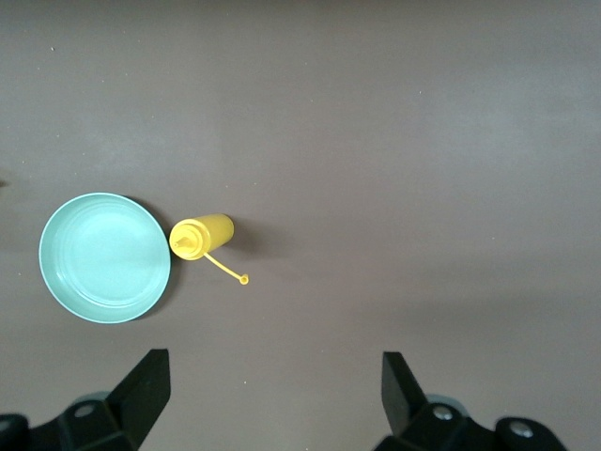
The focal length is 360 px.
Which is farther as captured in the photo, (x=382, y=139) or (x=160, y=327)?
(x=160, y=327)

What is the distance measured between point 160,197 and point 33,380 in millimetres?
371

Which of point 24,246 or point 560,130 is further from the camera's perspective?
point 24,246

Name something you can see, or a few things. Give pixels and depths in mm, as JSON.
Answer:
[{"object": "mint-green plate", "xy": [104, 256], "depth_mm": 559}]

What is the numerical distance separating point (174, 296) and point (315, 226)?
0.248 meters

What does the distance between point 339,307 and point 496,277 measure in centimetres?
24.4

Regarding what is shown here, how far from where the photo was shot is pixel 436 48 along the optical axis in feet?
1.712

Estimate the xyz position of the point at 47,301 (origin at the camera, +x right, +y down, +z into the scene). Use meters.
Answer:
(-0.408, 0.118, 0.574)

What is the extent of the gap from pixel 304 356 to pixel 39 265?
442 millimetres

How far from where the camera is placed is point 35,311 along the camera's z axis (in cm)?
57.6

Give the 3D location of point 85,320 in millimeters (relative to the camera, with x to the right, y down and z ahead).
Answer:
(-347, 150, 576)

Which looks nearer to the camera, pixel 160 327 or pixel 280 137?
pixel 280 137

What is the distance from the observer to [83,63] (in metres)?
0.534

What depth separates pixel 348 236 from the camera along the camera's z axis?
1.812ft

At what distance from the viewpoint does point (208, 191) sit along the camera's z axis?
0.550m

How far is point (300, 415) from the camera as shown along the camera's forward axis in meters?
0.584

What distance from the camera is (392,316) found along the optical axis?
0.563 meters

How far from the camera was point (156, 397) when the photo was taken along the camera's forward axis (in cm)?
13.7
